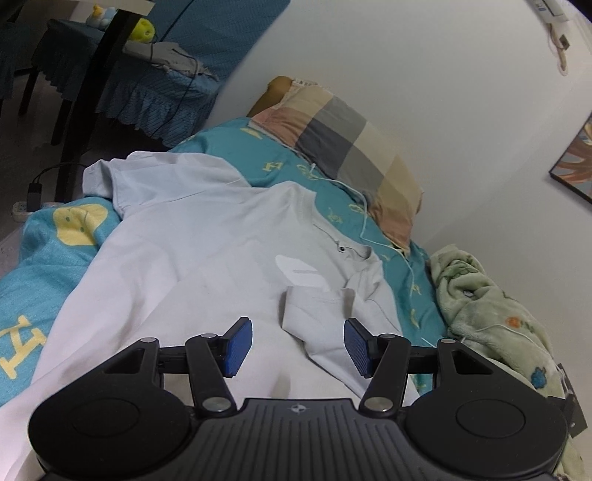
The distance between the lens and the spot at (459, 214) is 131.9 cm.
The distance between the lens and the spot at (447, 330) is 67.0 cm.
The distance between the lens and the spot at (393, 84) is 99.3 cm.
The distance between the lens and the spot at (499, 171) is 114.9 cm.
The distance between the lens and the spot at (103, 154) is 80.6 cm.
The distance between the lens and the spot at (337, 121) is 90.7 cm.
